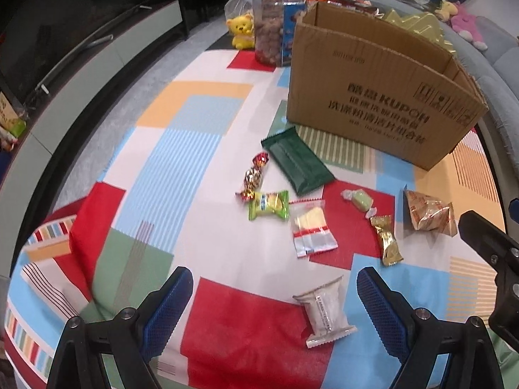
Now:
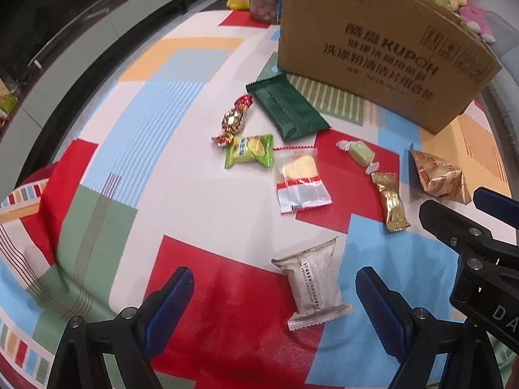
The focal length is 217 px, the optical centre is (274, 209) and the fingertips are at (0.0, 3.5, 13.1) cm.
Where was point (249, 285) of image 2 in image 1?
[274, 315]
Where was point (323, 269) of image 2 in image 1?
[332, 301]
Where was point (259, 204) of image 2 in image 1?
[279, 249]
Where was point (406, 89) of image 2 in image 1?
[401, 136]
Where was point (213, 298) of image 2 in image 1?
[244, 326]
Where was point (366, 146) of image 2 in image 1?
[365, 193]
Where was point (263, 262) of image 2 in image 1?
[285, 297]
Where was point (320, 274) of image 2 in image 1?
[330, 305]
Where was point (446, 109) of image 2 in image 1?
[438, 149]
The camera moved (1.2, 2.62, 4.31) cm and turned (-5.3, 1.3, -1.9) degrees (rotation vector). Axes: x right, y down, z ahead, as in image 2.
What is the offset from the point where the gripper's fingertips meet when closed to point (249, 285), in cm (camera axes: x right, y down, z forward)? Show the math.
In image 1: (274, 315)
Lens distortion: small
With the camera's turn undone = (274, 315) rotated by (5.3, -1.3, 1.9) degrees = (266, 291)
Disparity in x = 266 - 249 = 17 px
Pixels from centre = 266 - 274 = -8 px
Depth = (focal length * move right - pixels from centre * move ahead) / disparity = (217 * 1.2 - (-8) * 4.31) / 17 = (260.4 - (-34.48)) / 17 = 294.88 / 17 = 17.3 cm
Right of the camera: about -2.1 cm
Down from the camera: about 6.4 cm
From the fingertips = (right, down, depth) - fingertips = (-2.1, 6.4, 17.3) - (0.0, 3.5, 13.1) = (-2.1, 2.9, 4.2) cm
Would the fingertips close on that exact spot? no
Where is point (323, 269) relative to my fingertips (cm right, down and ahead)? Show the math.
In image 1: (332, 301)
Lens distortion: too large to triangulate
Estimated depth: about 14.5 cm
Right of the camera: about 3.4 cm
Down from the camera: about 4.2 cm
From the fingertips = (right, down, depth) - fingertips = (3.4, 4.2, 14.5) - (0.0, 3.5, 13.1) = (3.4, 0.7, 1.4) cm
Would the fingertips close on that exact spot? maybe
